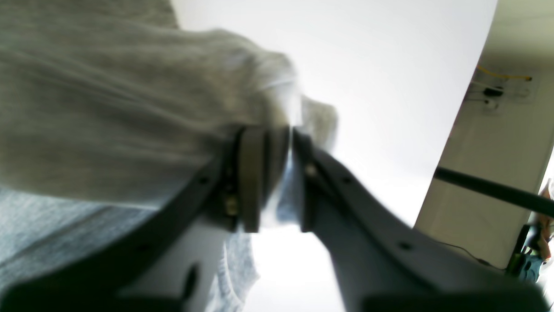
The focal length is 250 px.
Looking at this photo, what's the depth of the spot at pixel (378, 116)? It's about 233mm away.
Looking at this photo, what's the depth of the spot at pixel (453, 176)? The camera is 338mm from the spot at pixel (453, 176).
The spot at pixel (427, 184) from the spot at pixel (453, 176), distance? About 90mm apart.
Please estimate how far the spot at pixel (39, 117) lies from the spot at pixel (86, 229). Somewhere around 71mm.
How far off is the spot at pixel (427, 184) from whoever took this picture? About 281mm.
